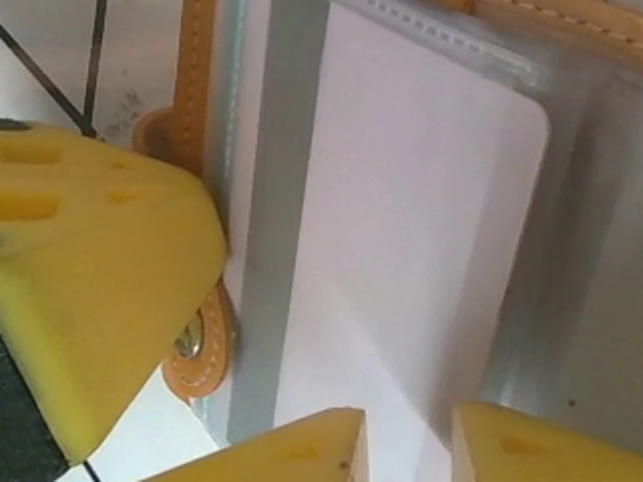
Question: Q: how far are the fingertips from the white credit card near [394, 246]?
Options: 0.5 centimeters | 0.3 centimeters | 1.2 centimeters | 2.4 centimeters
Answer: 2.4 centimeters

